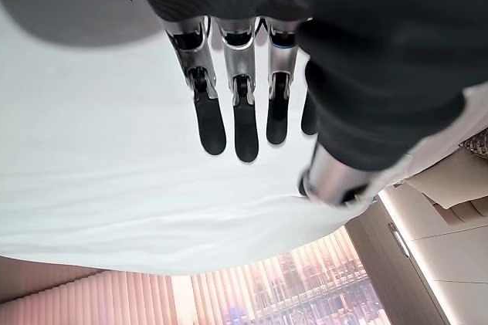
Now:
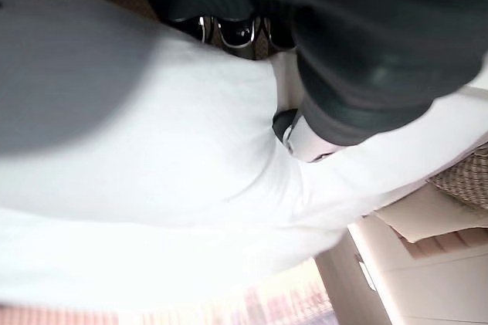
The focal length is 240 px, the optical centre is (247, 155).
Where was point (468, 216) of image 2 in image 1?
out of view
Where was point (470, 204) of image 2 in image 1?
out of view
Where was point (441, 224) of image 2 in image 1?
[476, 188]
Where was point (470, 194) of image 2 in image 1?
out of view
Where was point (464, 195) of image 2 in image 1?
out of view
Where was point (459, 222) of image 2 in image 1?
out of view
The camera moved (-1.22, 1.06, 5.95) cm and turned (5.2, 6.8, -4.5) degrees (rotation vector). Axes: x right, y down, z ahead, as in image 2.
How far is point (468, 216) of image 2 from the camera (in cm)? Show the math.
Match in image 1: out of view, so can't triangulate
Estimated depth ≈ 93.1 cm
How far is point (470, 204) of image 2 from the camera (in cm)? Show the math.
Match in image 1: out of view, so can't triangulate
Estimated depth ≈ 90.8 cm
